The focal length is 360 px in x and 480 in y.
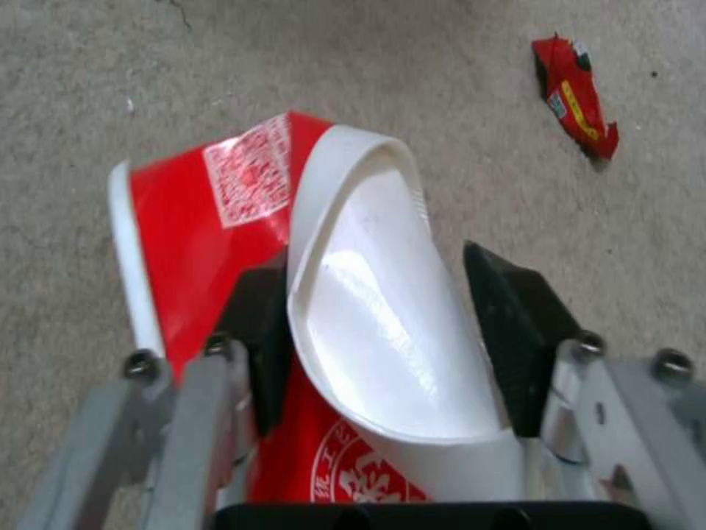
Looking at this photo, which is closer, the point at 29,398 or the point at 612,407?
the point at 612,407

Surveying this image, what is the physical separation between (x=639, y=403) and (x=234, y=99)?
0.170 metres

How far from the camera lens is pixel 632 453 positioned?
2.47 inches

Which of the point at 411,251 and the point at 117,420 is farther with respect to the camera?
the point at 411,251

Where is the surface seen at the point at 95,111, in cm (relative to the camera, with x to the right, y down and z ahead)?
(-10.9, -4.9, 15.1)

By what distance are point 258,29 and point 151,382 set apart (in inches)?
6.02

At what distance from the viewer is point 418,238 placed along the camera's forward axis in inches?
4.76

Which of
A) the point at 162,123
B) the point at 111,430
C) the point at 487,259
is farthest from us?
the point at 162,123

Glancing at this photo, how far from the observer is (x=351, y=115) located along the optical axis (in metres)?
0.183

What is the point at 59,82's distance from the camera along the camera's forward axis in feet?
0.493

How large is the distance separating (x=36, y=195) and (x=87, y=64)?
0.166 feet

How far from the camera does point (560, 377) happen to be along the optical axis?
0.081 m

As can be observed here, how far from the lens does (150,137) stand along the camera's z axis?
153mm

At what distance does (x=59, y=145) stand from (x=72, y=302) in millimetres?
51

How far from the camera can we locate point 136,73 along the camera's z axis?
0.161 meters

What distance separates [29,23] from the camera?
0.505ft

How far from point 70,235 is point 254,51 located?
10.3 cm

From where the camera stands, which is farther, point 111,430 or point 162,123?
point 162,123

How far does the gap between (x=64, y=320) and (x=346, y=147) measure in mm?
111

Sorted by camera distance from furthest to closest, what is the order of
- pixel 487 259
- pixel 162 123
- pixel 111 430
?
pixel 162 123 → pixel 487 259 → pixel 111 430

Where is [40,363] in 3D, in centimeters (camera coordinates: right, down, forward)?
(-10.7, 2.5, 12.2)

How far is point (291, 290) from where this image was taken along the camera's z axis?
10.6 centimetres

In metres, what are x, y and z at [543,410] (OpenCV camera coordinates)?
(0.049, 0.028, 0.090)
